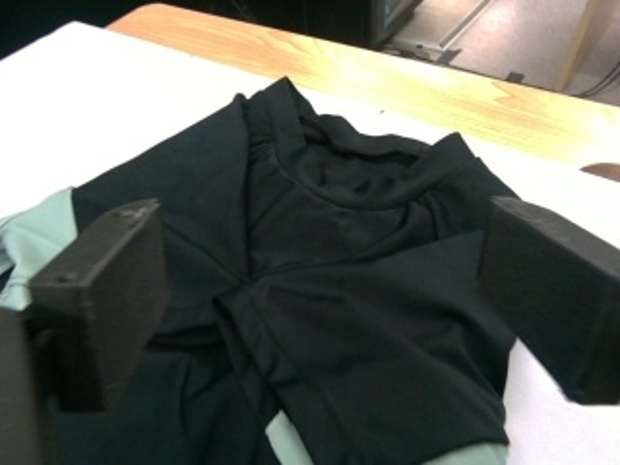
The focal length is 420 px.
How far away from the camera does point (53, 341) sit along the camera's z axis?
65mm

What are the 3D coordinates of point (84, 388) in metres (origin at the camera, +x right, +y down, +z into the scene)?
(-0.038, 0.026, 0.069)

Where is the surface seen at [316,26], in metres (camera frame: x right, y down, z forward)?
(0.022, -0.689, 1.403)

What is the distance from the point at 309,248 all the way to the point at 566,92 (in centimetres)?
150.3

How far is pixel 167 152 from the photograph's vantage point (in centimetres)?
25.8

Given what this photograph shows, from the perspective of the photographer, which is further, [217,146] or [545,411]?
[217,146]

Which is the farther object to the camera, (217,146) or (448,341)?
(217,146)

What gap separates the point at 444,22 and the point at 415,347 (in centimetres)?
194.9

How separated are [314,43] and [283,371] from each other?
0.363 metres

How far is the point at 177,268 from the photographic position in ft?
0.658

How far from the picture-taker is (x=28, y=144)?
0.331m

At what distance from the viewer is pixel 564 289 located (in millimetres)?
71

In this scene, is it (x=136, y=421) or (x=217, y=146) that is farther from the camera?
(x=217, y=146)

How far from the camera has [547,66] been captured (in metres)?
1.506

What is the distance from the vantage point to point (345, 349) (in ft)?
0.502

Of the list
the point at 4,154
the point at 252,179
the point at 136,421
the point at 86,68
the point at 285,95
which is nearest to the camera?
the point at 136,421

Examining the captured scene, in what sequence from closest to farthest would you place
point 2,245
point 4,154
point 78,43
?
point 2,245 < point 4,154 < point 78,43

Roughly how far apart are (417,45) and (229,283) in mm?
1751

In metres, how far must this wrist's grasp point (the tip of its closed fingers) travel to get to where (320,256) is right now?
0.107

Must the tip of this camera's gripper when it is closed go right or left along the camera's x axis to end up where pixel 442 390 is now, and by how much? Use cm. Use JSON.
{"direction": "right", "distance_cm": 4.0}

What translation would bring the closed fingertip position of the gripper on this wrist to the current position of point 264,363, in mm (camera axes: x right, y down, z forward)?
(-21, 40, 36)

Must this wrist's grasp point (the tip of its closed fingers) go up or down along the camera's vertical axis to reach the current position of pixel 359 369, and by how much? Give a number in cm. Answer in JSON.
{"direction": "down", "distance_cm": 4.1}

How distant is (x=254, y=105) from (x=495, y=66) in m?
1.527

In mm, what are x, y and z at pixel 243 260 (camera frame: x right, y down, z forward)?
(-34, 14, 215)

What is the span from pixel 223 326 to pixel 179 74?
0.283 metres

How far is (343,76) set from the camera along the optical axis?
0.377 m

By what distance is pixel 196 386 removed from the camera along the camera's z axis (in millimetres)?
168
